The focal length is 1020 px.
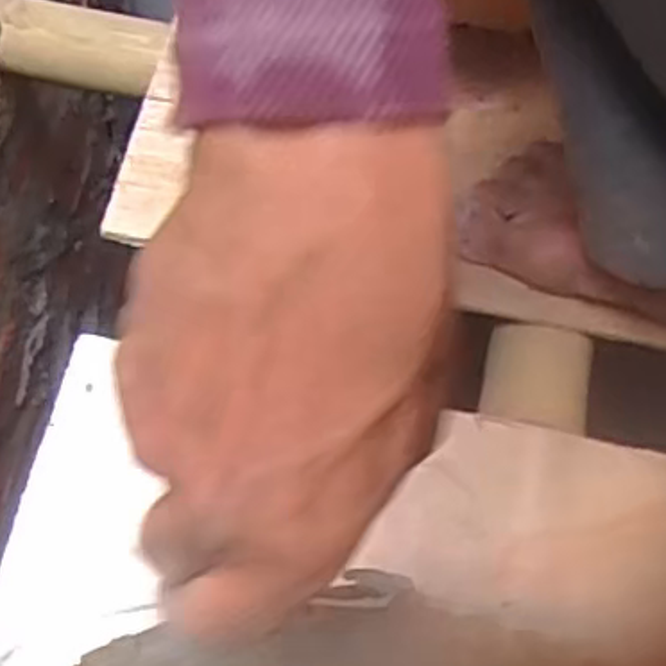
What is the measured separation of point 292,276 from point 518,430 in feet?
1.11

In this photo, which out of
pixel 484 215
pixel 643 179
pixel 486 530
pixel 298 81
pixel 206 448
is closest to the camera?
pixel 298 81

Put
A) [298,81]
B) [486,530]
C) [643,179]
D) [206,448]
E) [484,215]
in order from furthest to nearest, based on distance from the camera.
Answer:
[484,215] → [486,530] → [643,179] → [206,448] → [298,81]

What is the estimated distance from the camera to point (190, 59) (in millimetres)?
219

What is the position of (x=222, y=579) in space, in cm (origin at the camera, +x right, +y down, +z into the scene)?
(-2.7, 6.0, 24.8)

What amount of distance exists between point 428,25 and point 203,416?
0.10 m

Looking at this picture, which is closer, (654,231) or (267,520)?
(267,520)

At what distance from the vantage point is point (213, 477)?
9.01 inches

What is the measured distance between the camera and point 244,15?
21.0cm

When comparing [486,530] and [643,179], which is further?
[486,530]

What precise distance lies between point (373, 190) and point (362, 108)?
0.02 meters

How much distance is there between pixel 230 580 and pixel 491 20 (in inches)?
16.27

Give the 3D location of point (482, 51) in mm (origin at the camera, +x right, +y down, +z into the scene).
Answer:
(85, -163, 601)

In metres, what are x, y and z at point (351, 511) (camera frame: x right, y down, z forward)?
(0.004, 0.041, 0.234)

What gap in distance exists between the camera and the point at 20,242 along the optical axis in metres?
0.84

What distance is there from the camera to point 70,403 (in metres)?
0.53

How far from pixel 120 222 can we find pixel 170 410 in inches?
13.68

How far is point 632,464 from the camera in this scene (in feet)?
1.73

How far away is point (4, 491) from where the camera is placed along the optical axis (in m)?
0.90

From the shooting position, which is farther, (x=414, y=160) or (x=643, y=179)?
(x=643, y=179)

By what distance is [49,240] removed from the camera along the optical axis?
908 millimetres

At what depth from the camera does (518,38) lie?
0.59m

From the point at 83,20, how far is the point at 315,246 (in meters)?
0.55
